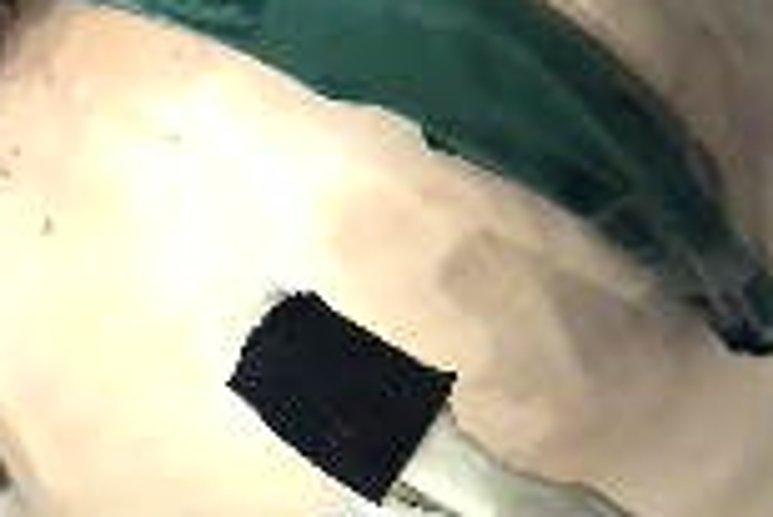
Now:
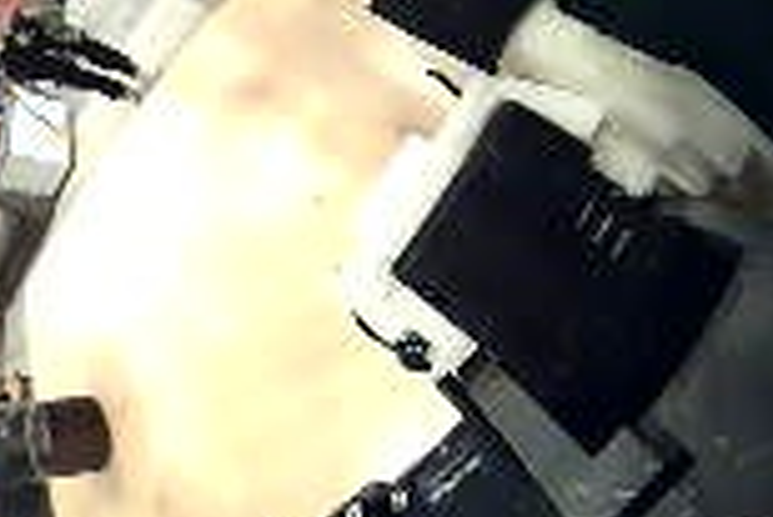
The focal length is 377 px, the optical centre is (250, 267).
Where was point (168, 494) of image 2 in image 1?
[51, 499]
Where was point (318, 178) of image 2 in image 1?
[10, 128]
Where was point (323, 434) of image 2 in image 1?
[110, 424]
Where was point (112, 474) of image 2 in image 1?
[15, 488]
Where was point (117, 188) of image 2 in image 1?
out of view
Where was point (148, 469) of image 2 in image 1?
[29, 478]
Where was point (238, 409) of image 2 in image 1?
[46, 408]
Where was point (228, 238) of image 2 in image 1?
out of view
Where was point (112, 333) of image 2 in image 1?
out of view
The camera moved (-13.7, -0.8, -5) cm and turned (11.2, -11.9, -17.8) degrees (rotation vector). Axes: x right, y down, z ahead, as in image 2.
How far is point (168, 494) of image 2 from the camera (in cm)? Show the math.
Same point in image 1: (51, 499)
Lens distortion: too large to triangulate
Depth by eye ≈ 40.3 cm
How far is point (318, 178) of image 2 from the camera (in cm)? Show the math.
Same point in image 1: (10, 128)
Lens distortion: too large to triangulate
Depth by eye ≈ 30.6 cm
